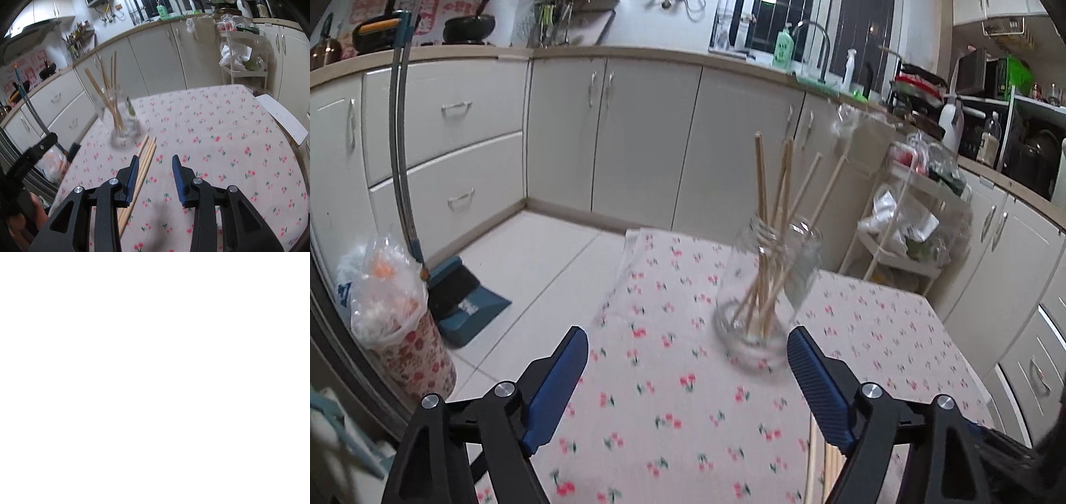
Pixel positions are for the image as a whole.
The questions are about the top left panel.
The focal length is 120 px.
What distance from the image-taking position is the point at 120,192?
0.070 metres

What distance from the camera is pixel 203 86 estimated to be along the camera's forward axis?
972mm

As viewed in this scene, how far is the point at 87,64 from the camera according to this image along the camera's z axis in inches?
37.85

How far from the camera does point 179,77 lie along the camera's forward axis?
0.977m

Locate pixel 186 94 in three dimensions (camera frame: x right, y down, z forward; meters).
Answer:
(0.093, -0.107, 0.339)

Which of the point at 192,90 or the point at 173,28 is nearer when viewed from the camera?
the point at 192,90

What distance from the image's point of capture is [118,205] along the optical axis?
0.213ft

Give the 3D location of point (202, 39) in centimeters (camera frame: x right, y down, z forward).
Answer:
(32.5, -63.3, 61.3)

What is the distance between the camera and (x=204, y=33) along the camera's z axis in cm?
56.8

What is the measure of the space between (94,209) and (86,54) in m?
1.319

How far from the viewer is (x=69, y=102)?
0.995m

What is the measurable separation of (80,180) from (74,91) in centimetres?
124.0

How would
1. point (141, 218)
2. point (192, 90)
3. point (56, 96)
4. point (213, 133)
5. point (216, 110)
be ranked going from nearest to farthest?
point (141, 218), point (213, 133), point (216, 110), point (192, 90), point (56, 96)

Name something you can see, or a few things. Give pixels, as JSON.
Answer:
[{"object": "white seat", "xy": [281, 117]}]

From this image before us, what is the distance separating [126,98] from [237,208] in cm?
25.5

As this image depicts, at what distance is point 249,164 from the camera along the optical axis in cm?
13.9

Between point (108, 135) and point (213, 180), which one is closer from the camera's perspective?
point (213, 180)

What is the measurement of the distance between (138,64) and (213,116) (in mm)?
939
